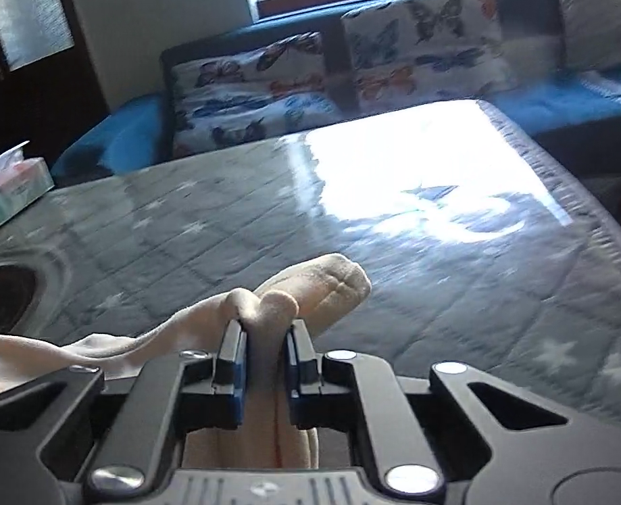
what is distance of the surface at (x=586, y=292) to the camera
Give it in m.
Maybe 0.284 metres.
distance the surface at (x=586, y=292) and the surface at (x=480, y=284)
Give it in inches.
Roughly 2.9 inches in a straight line.
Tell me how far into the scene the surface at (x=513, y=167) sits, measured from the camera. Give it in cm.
It's about 44.6 centimetres away.
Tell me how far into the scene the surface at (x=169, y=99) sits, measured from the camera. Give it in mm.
It's roughly 1955 millimetres from the lens.
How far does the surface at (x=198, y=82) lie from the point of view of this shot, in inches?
Its depth is about 73.5 inches.
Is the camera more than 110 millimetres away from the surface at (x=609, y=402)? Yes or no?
Yes
